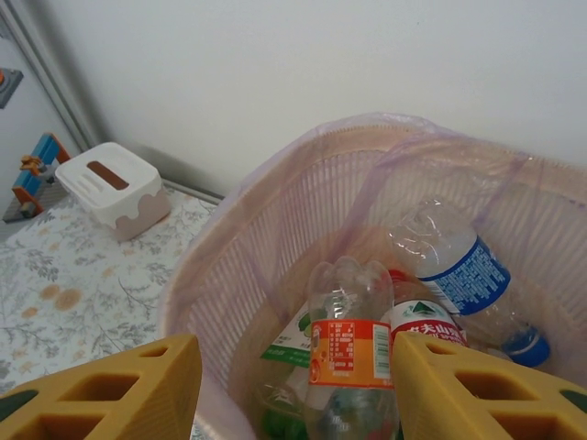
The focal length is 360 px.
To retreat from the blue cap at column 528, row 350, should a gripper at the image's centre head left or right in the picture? left
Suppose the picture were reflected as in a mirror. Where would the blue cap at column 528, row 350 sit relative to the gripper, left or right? left
